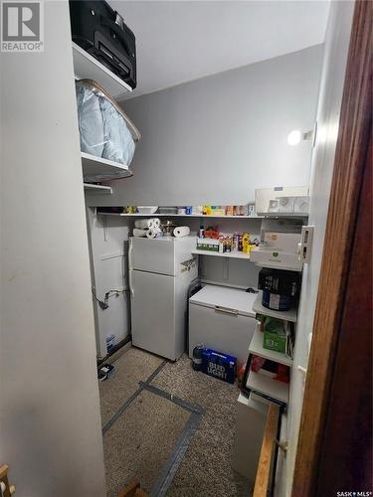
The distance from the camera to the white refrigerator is 3.12 meters.
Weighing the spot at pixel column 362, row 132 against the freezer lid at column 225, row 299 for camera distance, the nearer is the spot at pixel column 362, row 132.
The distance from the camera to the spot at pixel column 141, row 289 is 3.28 meters.
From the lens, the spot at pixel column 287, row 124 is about 2.60 meters away.
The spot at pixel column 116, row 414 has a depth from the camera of 2.53 meters.
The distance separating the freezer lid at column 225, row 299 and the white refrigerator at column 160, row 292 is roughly 0.85 meters.
